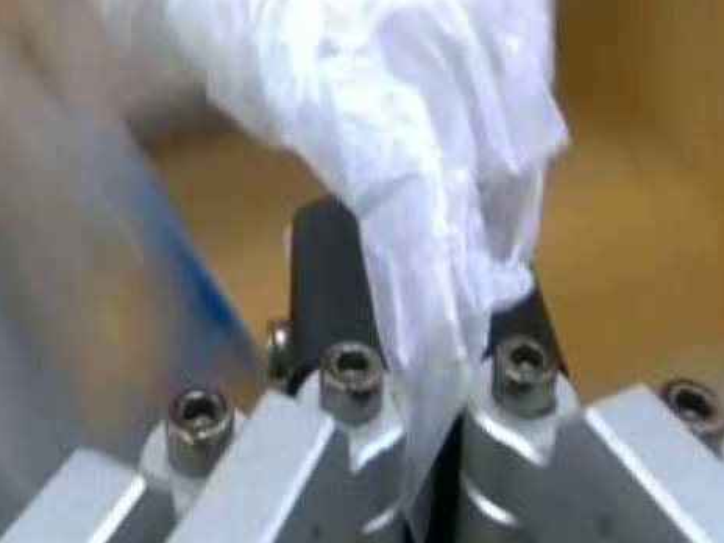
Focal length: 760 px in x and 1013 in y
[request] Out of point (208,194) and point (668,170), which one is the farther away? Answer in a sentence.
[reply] My answer is point (208,194).
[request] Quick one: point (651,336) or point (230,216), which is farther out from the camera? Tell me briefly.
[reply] Point (230,216), I'd say.
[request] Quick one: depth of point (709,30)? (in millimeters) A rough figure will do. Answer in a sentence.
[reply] Point (709,30) sits about 510 mm away.
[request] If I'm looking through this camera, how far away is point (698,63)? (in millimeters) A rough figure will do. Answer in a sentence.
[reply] The depth is 532 mm.
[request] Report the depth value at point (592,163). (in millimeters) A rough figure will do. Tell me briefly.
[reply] 601 mm, roughly.
